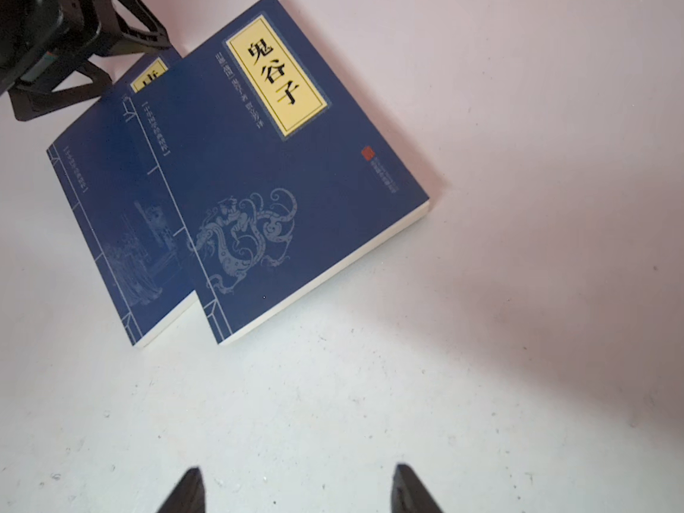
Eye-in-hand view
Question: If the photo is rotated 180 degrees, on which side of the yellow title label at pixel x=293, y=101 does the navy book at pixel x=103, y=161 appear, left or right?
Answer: right

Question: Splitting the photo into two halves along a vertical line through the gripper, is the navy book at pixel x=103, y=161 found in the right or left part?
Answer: left

